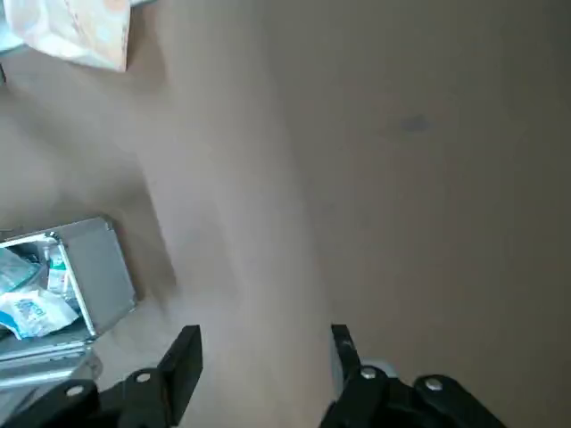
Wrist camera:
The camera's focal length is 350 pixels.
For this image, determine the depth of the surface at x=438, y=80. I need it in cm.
Approximately 46.0 cm.
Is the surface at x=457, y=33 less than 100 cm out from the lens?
yes
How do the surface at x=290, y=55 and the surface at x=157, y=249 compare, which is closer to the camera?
Going with the surface at x=290, y=55.
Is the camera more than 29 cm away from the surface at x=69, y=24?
yes
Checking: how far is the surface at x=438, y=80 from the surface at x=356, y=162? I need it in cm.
I'd say 15.2 cm.
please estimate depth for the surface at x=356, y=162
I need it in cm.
49.4 cm or so.
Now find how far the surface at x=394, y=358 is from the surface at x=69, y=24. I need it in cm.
About 64.6 cm.
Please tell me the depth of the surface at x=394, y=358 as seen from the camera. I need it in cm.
I'd say 54.6 cm.
